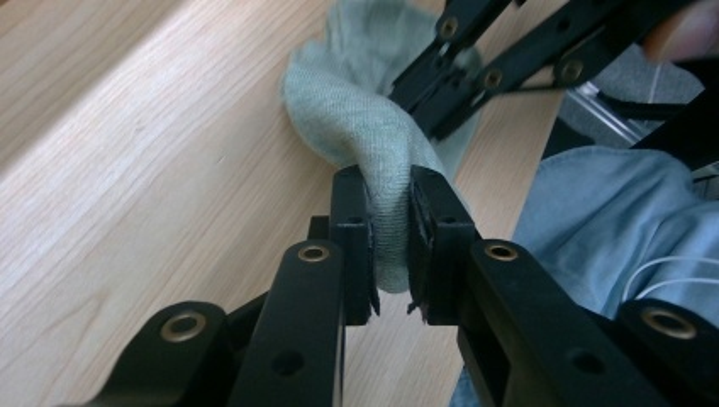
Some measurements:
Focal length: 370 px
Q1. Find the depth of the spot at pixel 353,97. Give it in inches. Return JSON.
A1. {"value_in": 4.4}

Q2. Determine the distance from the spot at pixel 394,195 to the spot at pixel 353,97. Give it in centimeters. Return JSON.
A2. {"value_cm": 3.4}

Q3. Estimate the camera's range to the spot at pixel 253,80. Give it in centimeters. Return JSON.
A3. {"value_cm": 15.4}

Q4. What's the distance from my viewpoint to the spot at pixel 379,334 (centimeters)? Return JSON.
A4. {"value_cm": 14.2}

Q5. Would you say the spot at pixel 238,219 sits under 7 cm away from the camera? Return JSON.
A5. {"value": false}

